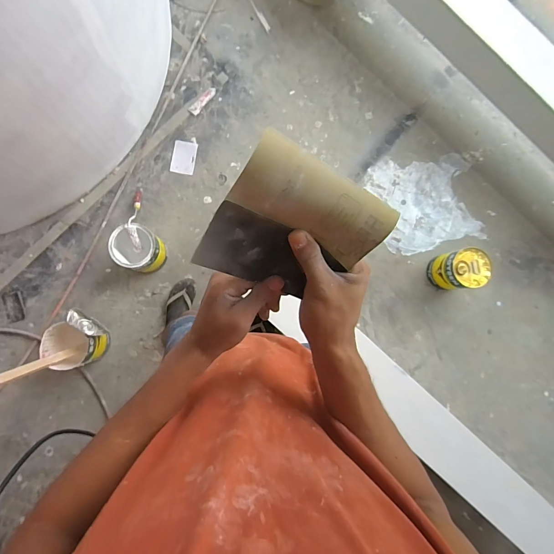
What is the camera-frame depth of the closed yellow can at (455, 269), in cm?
138.6
